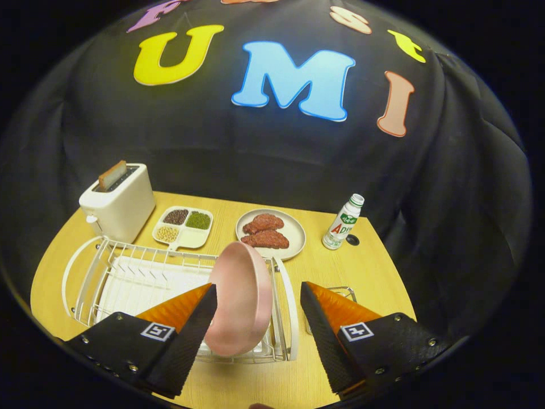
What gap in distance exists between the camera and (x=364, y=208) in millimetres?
741

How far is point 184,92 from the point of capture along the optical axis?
1.407ft

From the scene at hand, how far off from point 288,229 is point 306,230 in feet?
0.24

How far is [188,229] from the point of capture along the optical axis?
47.2 cm

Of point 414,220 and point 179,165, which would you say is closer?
point 179,165

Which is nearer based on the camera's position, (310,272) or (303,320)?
(303,320)

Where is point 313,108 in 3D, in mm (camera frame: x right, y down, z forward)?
(125, -330, 482)

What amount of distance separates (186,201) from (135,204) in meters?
0.22

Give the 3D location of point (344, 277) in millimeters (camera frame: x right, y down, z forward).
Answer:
(200, 225, 444)

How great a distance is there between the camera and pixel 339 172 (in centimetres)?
62.2

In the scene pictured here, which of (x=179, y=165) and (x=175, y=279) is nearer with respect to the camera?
(x=175, y=279)

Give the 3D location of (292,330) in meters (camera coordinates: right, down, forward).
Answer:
(0.030, 0.198, 0.198)

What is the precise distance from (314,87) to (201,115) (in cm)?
35.9

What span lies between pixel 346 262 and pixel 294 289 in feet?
0.66

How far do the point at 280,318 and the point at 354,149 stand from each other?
595 mm

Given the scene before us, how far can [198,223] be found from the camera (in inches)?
19.84

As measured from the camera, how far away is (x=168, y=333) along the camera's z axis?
0.06m

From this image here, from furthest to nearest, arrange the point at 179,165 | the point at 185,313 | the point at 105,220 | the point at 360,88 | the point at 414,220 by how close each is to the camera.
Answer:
the point at 414,220, the point at 179,165, the point at 360,88, the point at 105,220, the point at 185,313

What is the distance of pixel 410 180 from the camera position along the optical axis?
0.67 m

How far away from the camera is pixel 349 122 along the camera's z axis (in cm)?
50.5

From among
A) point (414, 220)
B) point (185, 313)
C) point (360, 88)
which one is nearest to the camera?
point (185, 313)

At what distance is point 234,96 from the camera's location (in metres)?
0.46

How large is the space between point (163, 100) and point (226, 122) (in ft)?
0.78
